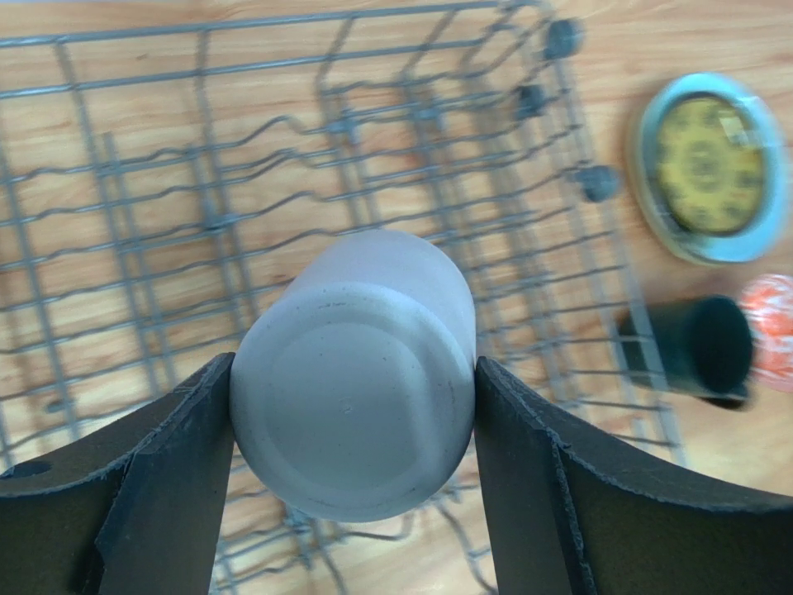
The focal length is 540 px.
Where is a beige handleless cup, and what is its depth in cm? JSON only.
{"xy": [357, 409], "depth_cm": 12.3}
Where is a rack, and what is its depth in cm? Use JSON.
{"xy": [134, 235], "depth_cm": 39.1}
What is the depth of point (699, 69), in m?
0.595
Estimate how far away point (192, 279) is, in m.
0.403
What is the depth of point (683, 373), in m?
0.443
